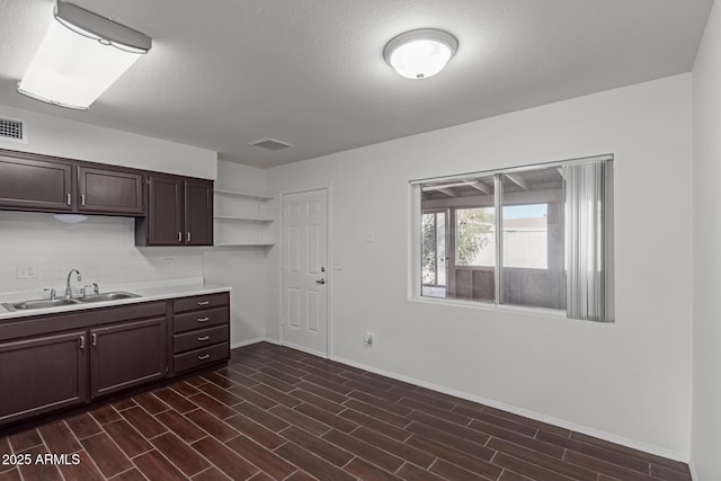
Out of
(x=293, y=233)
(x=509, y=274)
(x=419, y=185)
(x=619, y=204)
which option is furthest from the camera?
(x=293, y=233)

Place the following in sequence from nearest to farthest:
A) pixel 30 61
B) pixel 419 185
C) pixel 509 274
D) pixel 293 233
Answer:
1. pixel 30 61
2. pixel 509 274
3. pixel 419 185
4. pixel 293 233

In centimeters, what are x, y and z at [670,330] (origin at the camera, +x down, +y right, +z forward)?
(58, 201, 237)

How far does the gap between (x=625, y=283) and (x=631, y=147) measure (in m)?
0.93

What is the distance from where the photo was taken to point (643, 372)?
8.06 ft

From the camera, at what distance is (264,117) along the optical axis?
10.3 feet

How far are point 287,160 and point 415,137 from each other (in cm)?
183

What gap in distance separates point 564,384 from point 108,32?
360cm

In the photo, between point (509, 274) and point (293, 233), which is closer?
point (509, 274)

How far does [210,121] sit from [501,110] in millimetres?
2488

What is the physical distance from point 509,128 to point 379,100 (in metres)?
1.13

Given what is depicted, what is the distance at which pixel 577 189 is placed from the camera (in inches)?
107

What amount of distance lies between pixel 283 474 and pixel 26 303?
8.51 ft

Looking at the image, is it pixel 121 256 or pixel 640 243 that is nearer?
pixel 640 243

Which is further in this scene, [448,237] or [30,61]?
[448,237]

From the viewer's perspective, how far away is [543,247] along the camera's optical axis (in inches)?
117

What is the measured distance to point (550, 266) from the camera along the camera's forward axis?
2928mm

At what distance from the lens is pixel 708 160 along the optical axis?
1.83 m

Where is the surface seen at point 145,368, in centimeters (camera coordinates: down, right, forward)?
(119, -199, 340)

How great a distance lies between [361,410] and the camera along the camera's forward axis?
304cm

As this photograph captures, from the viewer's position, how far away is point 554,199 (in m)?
2.91

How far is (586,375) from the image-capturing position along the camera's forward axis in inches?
105

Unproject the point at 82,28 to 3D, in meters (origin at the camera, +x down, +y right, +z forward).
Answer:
(-0.99, -1.29, 1.71)
